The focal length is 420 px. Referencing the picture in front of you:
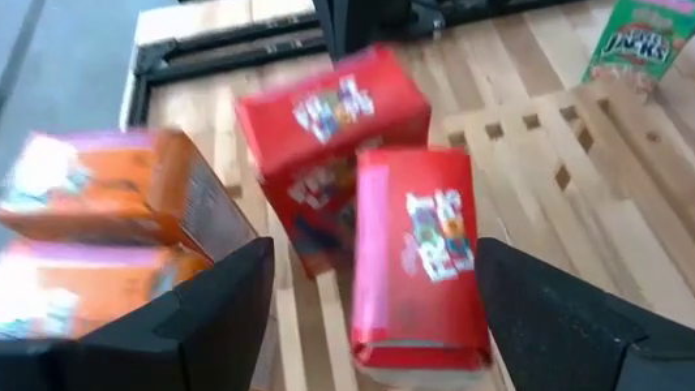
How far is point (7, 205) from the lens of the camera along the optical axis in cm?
15.5

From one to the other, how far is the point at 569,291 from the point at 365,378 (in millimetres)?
177

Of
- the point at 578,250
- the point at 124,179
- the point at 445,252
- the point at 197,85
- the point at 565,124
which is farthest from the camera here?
the point at 197,85

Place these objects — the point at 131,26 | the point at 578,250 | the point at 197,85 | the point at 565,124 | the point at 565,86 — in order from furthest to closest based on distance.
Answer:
the point at 131,26 → the point at 197,85 → the point at 565,86 → the point at 565,124 → the point at 578,250

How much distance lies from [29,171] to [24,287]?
2.01 inches

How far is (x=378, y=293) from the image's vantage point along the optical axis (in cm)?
12.3

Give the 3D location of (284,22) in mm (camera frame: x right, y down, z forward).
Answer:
(-93, -258, 622)

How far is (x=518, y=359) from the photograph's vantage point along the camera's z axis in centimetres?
8.7

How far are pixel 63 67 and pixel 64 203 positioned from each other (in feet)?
7.537

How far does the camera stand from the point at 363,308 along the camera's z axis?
0.401 ft

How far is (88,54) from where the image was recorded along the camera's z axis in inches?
78.66

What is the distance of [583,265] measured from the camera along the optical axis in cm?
24.4

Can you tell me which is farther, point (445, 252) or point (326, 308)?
point (326, 308)

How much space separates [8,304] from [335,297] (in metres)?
0.159

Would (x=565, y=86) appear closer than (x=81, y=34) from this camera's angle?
Yes

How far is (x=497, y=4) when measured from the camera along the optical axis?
0.580m

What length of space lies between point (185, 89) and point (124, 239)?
500 millimetres

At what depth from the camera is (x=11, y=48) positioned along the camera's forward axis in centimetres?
210.6

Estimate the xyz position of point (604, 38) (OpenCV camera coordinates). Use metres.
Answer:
(0.285, -0.174, 0.463)

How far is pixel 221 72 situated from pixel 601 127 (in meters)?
0.500

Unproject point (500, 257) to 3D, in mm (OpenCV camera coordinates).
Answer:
(34, 14, 94)

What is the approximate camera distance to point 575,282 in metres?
0.080

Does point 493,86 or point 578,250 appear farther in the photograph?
point 493,86
